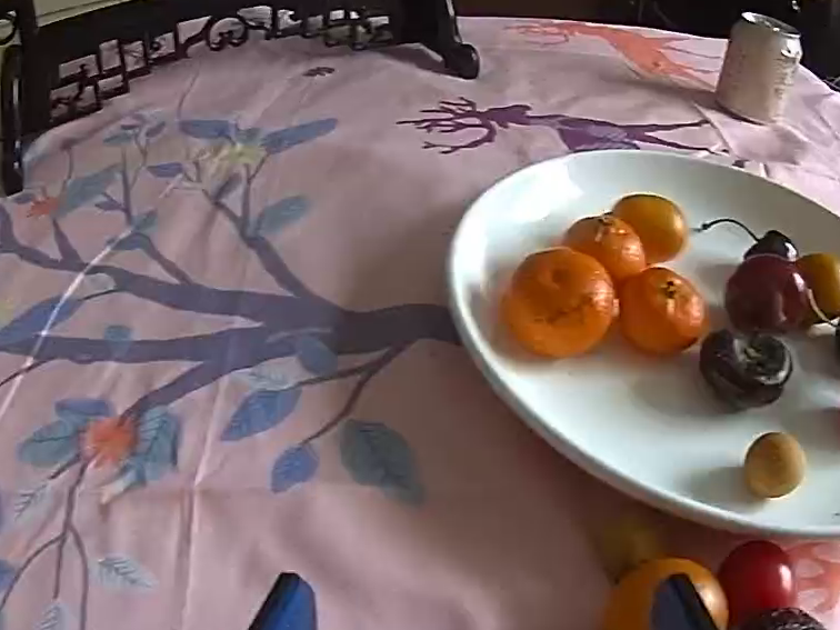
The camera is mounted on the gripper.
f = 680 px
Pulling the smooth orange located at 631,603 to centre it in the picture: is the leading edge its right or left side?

left

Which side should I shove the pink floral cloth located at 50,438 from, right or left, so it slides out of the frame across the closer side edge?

right

